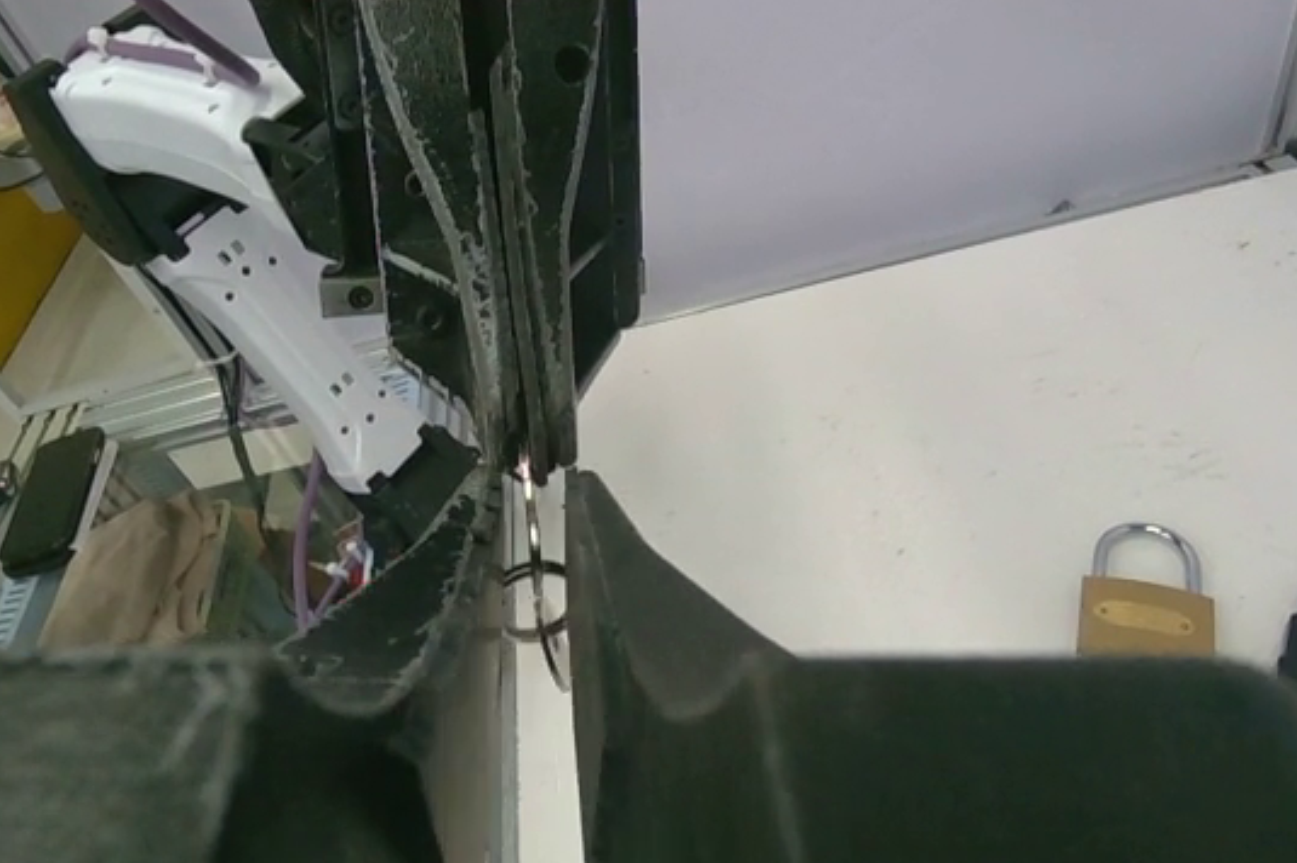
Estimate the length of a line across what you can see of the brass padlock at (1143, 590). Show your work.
Actual span ~ 7.0 cm
Edge pixels: (1082, 590), (1201, 590)
Span in pixels = 1201 - 1082 = 119 px
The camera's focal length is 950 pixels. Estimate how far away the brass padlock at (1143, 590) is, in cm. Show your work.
Depth = focal length * actual span / span in pixels = 950 * 7.0 / 119 = 55.9 cm
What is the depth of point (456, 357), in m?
0.207
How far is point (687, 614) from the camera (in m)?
0.087
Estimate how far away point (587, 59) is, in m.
0.186
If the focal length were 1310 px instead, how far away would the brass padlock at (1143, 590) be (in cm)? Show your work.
Depth = focal length * actual span / span in pixels = 1310 * 7.0 / 119 = 77.1 cm
